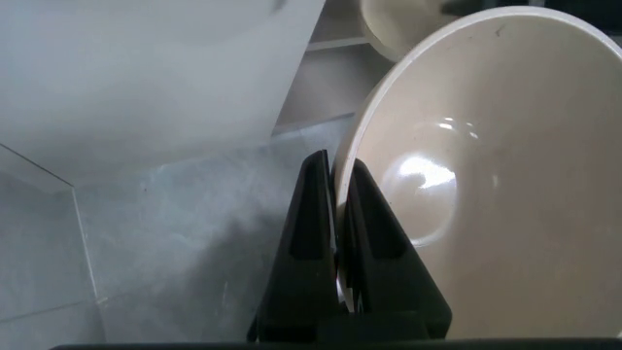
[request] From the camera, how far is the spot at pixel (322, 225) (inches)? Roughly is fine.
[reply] Roughly 3 in from the viewpoint.
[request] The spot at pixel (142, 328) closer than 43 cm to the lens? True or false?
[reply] False
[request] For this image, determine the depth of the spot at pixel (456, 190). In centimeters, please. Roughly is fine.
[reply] Maybe 17 cm.
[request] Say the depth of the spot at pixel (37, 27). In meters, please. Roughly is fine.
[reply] It's roughly 0.25 m from the lens.
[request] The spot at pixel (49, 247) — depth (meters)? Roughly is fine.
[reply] Roughly 0.50 m.
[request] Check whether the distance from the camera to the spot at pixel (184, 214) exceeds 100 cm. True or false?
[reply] False
